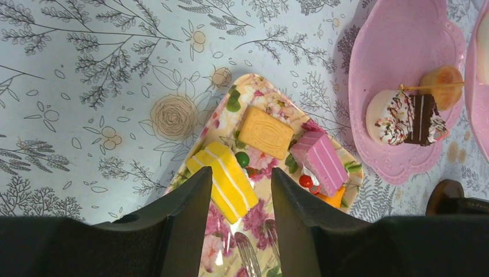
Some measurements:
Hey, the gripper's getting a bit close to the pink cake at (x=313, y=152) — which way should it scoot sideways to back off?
left
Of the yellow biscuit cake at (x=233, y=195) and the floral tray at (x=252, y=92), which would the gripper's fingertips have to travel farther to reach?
floral tray
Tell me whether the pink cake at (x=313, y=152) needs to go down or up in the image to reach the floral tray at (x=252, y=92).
up
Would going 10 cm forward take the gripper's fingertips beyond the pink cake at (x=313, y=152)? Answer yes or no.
yes
